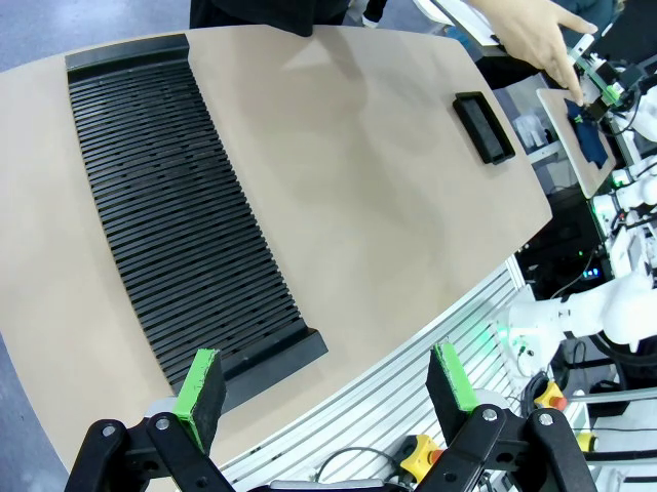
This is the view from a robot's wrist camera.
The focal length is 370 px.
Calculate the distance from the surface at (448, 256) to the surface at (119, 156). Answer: 21.4 inches
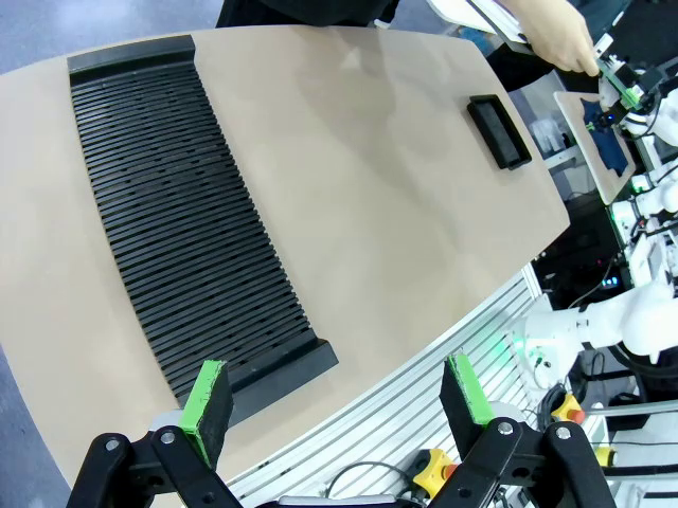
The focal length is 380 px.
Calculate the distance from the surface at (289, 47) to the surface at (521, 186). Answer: 23.6 inches
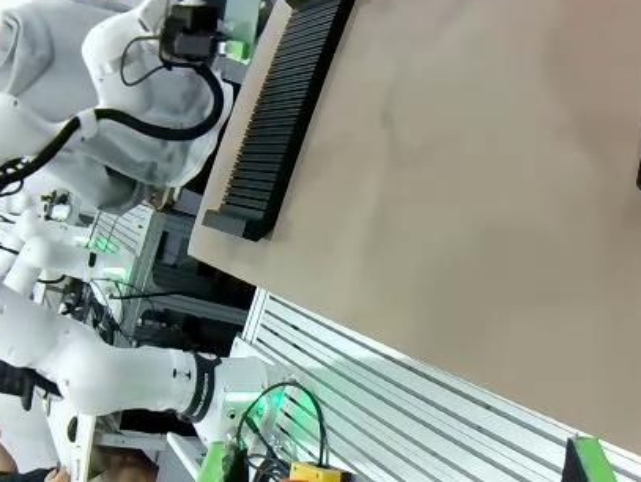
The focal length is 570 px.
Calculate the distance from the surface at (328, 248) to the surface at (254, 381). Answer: 15.4 inches
